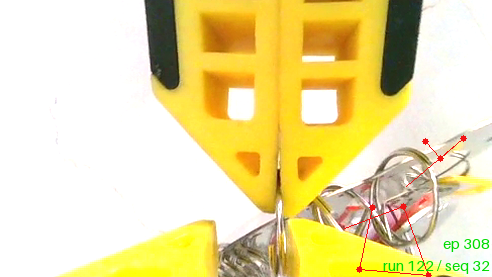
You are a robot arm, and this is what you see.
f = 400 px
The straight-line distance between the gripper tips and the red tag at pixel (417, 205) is 18.8 cm.
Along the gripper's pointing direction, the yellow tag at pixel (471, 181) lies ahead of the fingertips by 12.0 cm.
